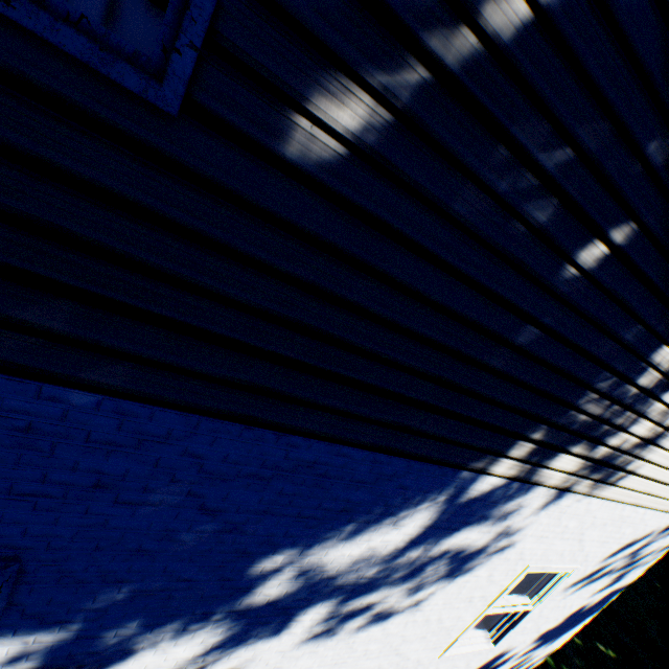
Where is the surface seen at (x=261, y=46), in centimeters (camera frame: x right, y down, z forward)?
(-20, -80, 93)

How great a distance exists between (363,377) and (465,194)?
889 mm

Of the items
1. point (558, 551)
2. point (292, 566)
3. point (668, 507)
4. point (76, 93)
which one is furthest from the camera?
point (668, 507)

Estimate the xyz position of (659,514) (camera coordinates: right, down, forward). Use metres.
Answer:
(3.73, 2.07, 3.85)

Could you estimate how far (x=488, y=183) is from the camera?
1.33 m

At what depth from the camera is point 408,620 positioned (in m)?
3.03

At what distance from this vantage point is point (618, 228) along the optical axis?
5.42ft

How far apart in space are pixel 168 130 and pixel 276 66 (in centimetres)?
36

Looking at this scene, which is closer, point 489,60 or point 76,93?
point 76,93

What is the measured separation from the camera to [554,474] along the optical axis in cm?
262

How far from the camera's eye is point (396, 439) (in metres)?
1.86

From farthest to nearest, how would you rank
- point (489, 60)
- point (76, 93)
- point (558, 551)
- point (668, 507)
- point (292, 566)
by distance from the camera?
1. point (668, 507)
2. point (558, 551)
3. point (292, 566)
4. point (489, 60)
5. point (76, 93)

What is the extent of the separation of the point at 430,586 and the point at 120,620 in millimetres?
2306

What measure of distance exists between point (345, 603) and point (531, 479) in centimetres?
169

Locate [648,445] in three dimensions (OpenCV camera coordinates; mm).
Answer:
(2733, 969, 2910)

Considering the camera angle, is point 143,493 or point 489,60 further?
point 143,493

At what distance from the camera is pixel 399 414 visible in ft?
5.83

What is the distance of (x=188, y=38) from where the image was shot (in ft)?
2.86

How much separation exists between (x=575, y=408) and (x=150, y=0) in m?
11.4

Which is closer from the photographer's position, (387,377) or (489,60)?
(489,60)

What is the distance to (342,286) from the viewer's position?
1.34m

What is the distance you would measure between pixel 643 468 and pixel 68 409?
4385 millimetres

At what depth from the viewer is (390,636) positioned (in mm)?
3064
